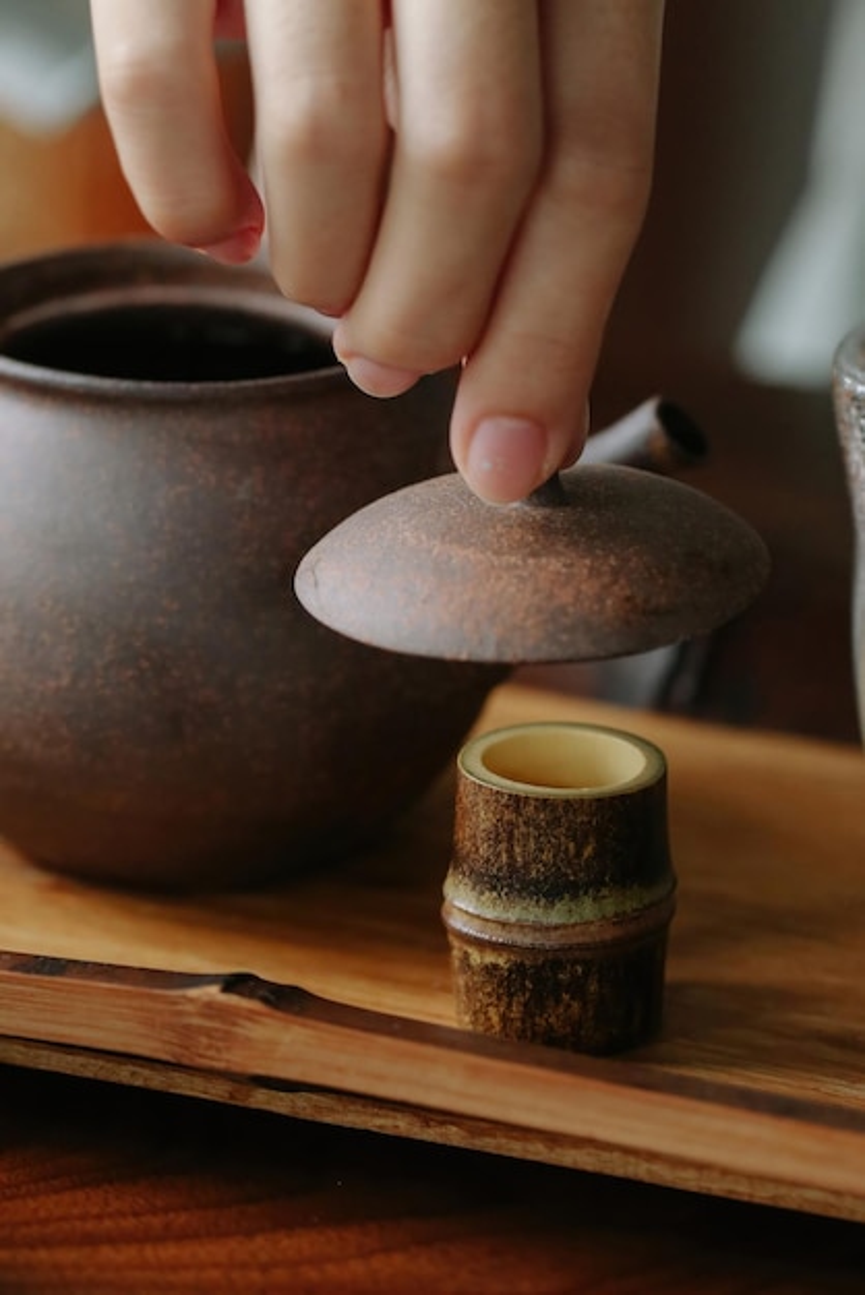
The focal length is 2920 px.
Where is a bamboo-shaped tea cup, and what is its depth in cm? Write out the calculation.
Location: (559, 888)
Edge pixels: (555, 723), (563, 1045)
Apparent size = √((563 − 555)² + (1045 − 723)²) = 322 px
Real size ≈ 4.6 cm
Depth = focal length × real size ÷ apparent size = 2920 × 4.6 ÷ 322 = 41.7 cm
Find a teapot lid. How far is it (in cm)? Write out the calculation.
Location: (534, 567)
Edge pixels: (294, 584), (766, 555)
Apparent size = √((766 − 294)² + (584 − 555)²) = 473 px
Real size ≈ 6.2 cm
Depth = focal length × real size ÷ apparent size = 2920 × 6.2 ÷ 473 = 38.3 cm
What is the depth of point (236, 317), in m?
0.50
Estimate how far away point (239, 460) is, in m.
0.45
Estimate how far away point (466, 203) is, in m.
0.33
